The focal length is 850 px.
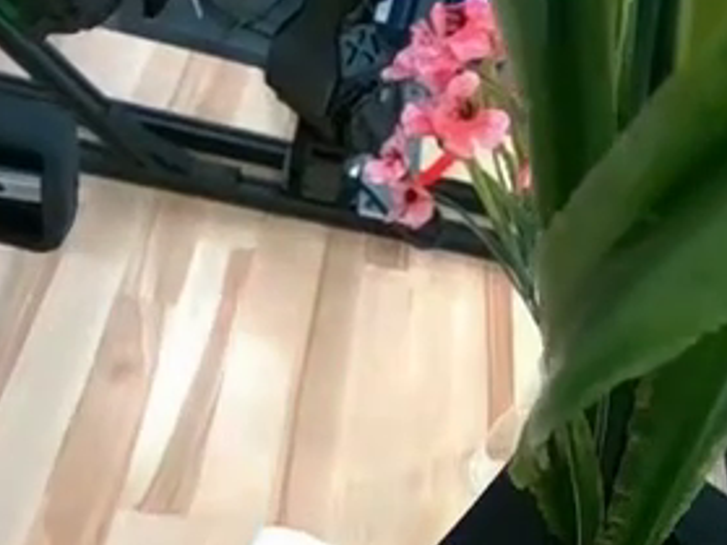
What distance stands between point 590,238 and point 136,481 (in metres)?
0.538

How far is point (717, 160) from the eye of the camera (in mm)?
63

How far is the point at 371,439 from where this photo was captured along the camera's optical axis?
614 millimetres

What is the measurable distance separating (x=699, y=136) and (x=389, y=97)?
1.963 feet

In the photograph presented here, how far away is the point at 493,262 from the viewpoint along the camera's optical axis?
75.4cm

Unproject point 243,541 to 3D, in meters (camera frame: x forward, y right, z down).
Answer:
(0.550, -0.074, 0.171)

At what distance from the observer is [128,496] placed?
1.834 ft

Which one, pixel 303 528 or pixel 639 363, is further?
pixel 303 528

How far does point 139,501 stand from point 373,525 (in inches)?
5.84

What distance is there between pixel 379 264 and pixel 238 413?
0.185 metres

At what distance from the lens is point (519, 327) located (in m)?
0.710

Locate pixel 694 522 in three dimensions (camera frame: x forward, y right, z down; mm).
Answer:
(74, 31, 23)

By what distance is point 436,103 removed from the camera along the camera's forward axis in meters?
0.368

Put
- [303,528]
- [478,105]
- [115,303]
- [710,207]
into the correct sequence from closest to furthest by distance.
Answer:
[710,207] < [478,105] < [303,528] < [115,303]

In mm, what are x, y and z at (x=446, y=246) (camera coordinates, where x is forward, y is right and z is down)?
(749, 75, -23)

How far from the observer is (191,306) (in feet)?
2.181

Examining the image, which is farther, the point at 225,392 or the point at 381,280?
the point at 381,280

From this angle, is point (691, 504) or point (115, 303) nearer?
point (691, 504)

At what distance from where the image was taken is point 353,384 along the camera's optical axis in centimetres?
64.3

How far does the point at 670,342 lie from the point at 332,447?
0.552m

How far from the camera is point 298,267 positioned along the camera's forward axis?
709mm

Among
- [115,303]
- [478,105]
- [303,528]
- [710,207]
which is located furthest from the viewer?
[115,303]
